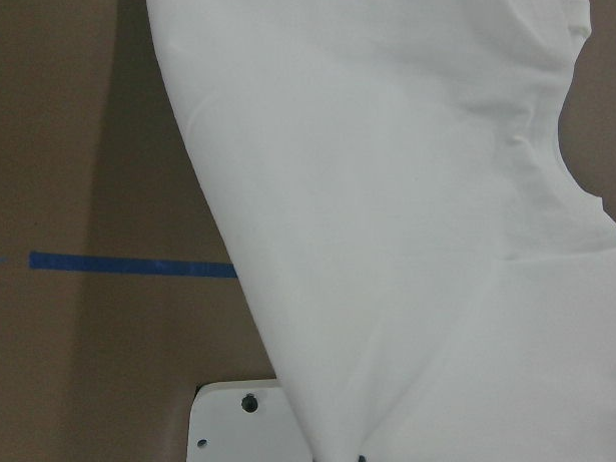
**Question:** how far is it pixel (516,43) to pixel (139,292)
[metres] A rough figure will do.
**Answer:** Just about 0.34 metres.

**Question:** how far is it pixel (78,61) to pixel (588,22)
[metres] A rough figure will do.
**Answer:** Just about 0.39 metres.

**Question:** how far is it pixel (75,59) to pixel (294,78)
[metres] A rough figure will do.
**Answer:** Just about 0.14 metres.

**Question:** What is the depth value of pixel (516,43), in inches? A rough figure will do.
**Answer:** It's roughly 14 inches from the lens.

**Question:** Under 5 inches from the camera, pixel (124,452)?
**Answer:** no

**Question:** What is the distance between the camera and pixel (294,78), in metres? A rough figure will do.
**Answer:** Estimated at 0.31 metres.

